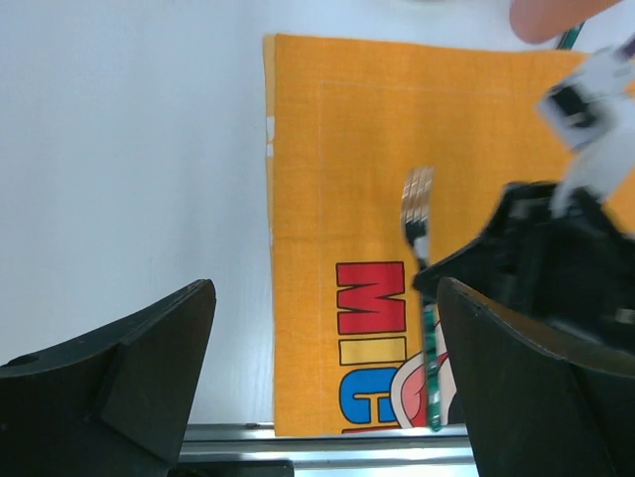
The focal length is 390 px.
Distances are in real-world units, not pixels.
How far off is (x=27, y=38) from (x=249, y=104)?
0.217 metres

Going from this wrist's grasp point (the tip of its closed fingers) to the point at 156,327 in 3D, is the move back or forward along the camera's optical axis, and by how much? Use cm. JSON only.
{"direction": "back", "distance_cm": 4.9}

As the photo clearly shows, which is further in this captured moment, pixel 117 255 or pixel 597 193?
pixel 117 255

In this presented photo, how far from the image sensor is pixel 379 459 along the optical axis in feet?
1.350

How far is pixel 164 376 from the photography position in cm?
10.4

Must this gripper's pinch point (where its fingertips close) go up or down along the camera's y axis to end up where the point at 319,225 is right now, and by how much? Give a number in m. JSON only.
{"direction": "up", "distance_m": 0.034}

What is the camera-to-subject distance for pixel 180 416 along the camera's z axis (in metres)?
0.116

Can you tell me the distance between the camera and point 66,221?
371mm

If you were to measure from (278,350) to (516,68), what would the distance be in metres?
0.410

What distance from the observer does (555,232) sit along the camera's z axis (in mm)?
201

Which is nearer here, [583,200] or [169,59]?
[583,200]

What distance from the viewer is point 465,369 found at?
0.121 meters

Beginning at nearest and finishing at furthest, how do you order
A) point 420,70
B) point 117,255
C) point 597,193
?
point 597,193 → point 117,255 → point 420,70

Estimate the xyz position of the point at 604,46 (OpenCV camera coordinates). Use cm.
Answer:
(33.7, -23.0, 45.8)

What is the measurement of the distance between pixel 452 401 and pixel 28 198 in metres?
0.479

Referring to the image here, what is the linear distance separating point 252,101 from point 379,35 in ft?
0.516

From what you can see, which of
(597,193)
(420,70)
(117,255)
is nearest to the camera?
(597,193)

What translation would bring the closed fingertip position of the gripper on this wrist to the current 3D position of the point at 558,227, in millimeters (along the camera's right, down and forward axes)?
(122, -25, 51)

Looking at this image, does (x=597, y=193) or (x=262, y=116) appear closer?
(x=597, y=193)

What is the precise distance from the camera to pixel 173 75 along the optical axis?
1.269ft

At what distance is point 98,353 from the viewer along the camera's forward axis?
80 millimetres

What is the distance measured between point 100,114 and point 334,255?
10.66 inches

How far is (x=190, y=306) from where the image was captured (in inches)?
4.90

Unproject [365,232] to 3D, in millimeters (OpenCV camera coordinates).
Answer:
(45, -7, 410)

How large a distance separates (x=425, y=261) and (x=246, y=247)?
0.180 meters

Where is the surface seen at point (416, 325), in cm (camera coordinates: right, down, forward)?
(10.1, 9.3, 41.7)

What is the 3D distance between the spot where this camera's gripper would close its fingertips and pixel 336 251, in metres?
0.256
